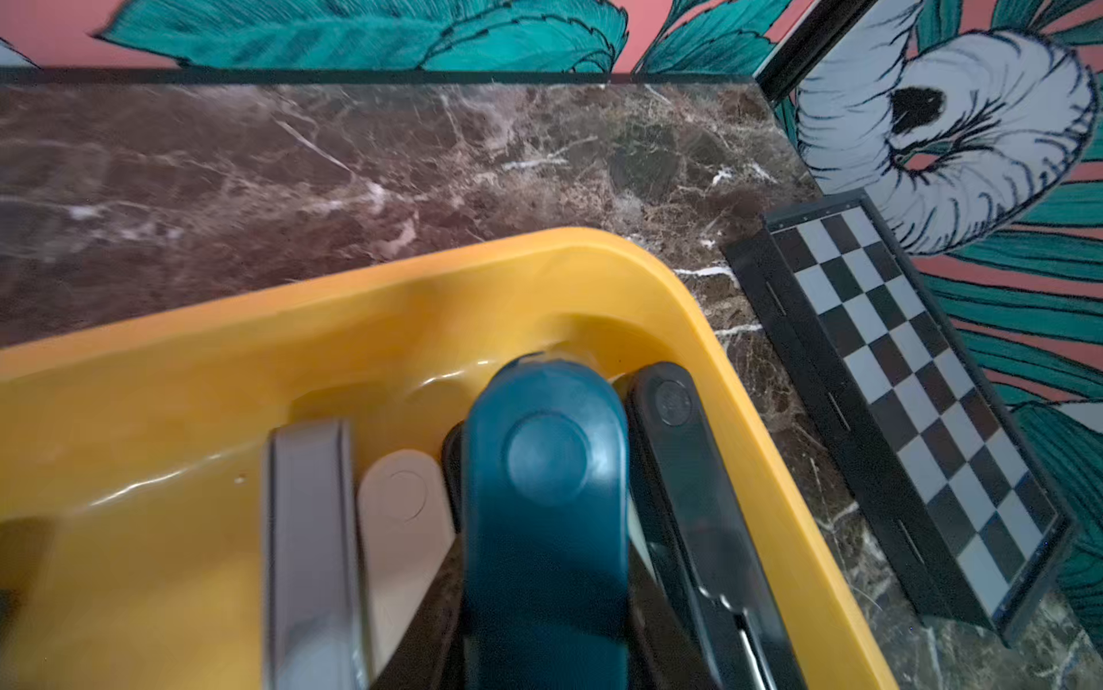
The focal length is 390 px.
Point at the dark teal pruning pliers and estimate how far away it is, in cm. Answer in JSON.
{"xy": [546, 513], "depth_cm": 7.1}
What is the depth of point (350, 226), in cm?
20.2
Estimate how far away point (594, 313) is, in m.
0.183
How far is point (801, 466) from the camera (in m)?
0.242
